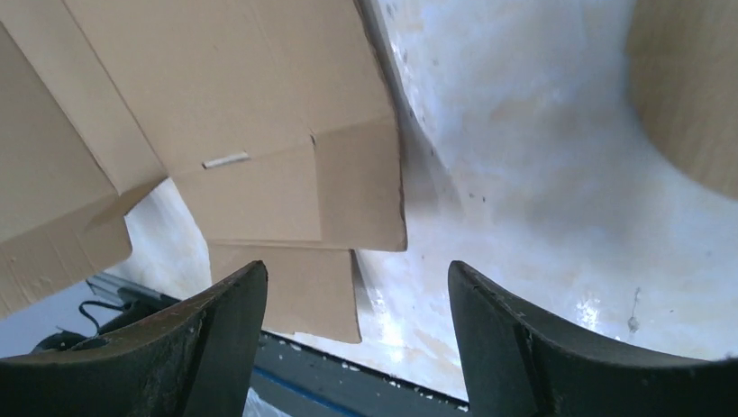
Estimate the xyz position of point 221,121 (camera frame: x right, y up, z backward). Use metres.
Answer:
(-0.093, 0.055, -0.244)

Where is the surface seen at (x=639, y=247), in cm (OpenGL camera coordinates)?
(9.6, -1.4, -13.8)

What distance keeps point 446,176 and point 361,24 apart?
7.2 centimetres

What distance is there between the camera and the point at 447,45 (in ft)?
0.47

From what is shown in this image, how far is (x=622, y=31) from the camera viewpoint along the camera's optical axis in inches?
4.42

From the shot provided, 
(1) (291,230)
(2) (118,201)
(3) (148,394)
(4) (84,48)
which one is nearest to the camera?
(3) (148,394)

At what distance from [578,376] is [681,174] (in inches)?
3.78

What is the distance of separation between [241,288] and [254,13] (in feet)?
0.46

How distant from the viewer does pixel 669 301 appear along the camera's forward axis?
0.460 ft

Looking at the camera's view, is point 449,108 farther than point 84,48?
No

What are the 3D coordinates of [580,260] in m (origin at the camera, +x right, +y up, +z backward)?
(0.083, -0.021, -0.153)

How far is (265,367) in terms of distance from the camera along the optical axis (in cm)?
40.2

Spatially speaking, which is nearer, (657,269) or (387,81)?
(657,269)

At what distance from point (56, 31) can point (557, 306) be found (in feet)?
1.24

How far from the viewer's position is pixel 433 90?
0.508 ft

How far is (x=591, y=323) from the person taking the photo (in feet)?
0.54

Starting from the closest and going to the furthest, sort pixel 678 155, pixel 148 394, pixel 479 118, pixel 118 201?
pixel 148 394, pixel 678 155, pixel 479 118, pixel 118 201

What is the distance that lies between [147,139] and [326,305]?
0.666 feet

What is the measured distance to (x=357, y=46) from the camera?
0.539 ft

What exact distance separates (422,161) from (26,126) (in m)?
0.31

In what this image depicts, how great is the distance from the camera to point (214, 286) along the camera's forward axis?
0.11 meters

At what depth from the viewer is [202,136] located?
0.870 feet

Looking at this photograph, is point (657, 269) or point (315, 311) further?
point (315, 311)
